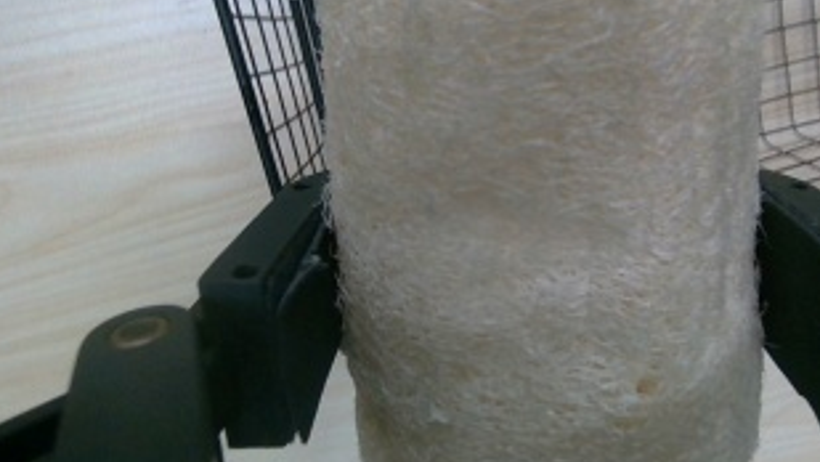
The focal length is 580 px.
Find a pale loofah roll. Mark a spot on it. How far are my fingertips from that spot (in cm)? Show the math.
Where the fingertips would meet: at (537, 208), depth ~ 11.4 cm
Pale loofah roll: at (540, 6), depth ~ 6.1 cm
Ahead = object depth - fingertip depth = 6.1 - 11.4 = -5.3 cm
Right of the fingertips ~ -0.4 cm
Down from the fingertips ~ -2.5 cm
Distance = sqrt(ahead**2 + right**2 + down**2) = sqrt((-5.3)**2 + (-0.4)**2 + (-2.5)**2) = 5.9 cm
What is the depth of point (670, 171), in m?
0.07
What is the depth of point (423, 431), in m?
0.08
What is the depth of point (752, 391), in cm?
8.1
